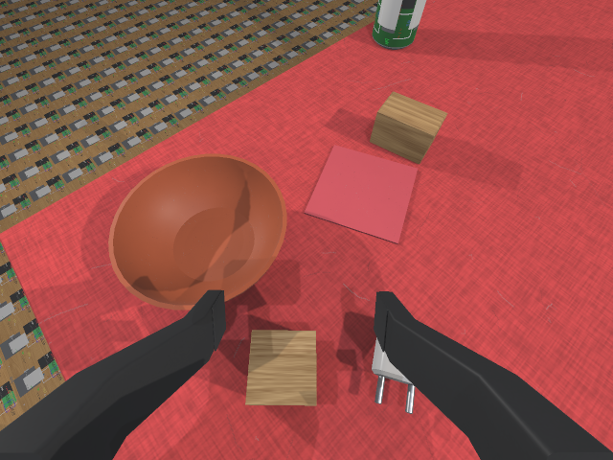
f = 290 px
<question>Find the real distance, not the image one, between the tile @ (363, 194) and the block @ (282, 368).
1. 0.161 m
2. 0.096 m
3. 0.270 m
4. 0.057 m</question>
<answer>1. 0.161 m</answer>
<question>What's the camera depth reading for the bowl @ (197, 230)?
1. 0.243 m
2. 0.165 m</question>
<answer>1. 0.243 m</answer>
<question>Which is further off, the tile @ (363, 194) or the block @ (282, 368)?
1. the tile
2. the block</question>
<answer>1. the tile</answer>
